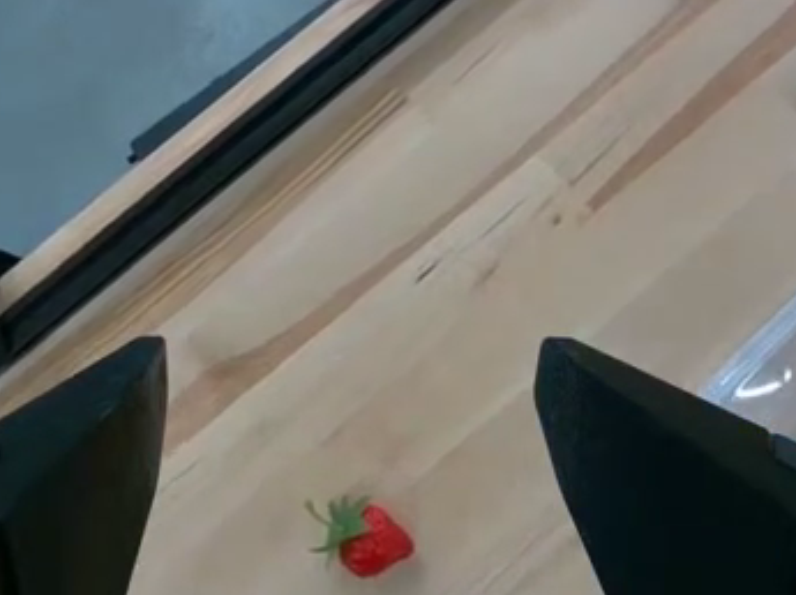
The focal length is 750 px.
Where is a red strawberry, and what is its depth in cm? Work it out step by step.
Position in the image: (370, 540)
Opposite edges: (326, 540), (407, 534)
Apparent span = √((407 − 326)² + (540 − 534)²) = 81 px
Real span ≈ 3.9 cm
Distance = focal length × real span / apparent span = 750 × 3.9 / 81 = 36.1 cm
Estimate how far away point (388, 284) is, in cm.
39.3
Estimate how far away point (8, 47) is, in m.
1.447
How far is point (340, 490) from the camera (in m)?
0.375
